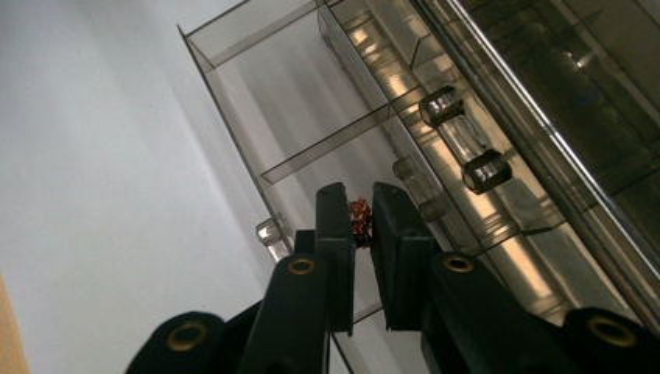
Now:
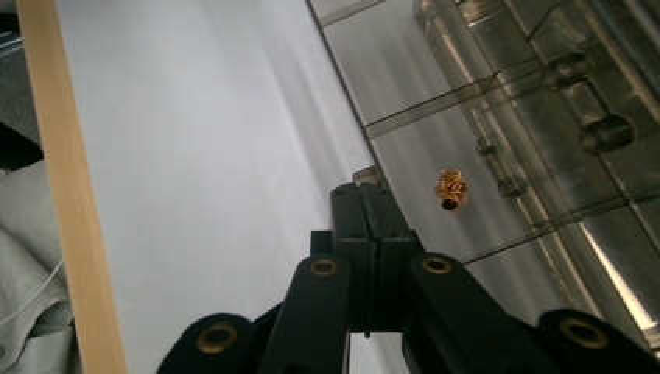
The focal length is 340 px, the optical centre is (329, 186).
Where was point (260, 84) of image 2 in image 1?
[171, 127]
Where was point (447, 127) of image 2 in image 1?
[366, 150]
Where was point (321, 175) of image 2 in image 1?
[243, 217]
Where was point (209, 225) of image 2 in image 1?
[130, 286]
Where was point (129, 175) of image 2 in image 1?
[39, 243]
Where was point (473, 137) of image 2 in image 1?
[391, 160]
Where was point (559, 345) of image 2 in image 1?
on the gripper
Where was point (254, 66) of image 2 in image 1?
[162, 108]
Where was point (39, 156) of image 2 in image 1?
out of view
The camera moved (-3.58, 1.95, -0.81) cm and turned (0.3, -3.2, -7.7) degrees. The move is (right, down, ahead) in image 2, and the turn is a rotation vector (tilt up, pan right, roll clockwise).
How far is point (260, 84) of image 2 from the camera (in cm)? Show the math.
Same point in image 1: (171, 127)
Lens distortion: small
With the camera's turn undone = (171, 127) rotated by (-0.3, 3.2, 7.7) degrees = (203, 111)
Disparity in x = 203 - 260 = -57 px
Pixels from centre = 203 - 329 = -126 px
Depth = (focal length · move right - pixels from centre · move ahead) / disparity = (340 · (-3.58) - (-126) · (-0.81)) / (-57) = (-1217.2 - 102.06) / (-57) = -1319.26 / (-57) = 23.1 cm
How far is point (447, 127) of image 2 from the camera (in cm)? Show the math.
Same point in image 1: (366, 150)
Lens distortion: small
With the camera's turn undone = (366, 150) rotated by (-0.3, 3.2, 7.7) degrees = (390, 158)
Disparity in x = 390 - 447 = -57 px
Pixels from centre = 390 - 329 = 61 px
Depth = (focal length · move right - pixels from centre · move ahead) / disparity = (340 · (-3.58) - 61 · (-0.81)) / (-57) = (-1217.2 - (-49.41)) / (-57) = -1167.79 / (-57) = 20.5 cm
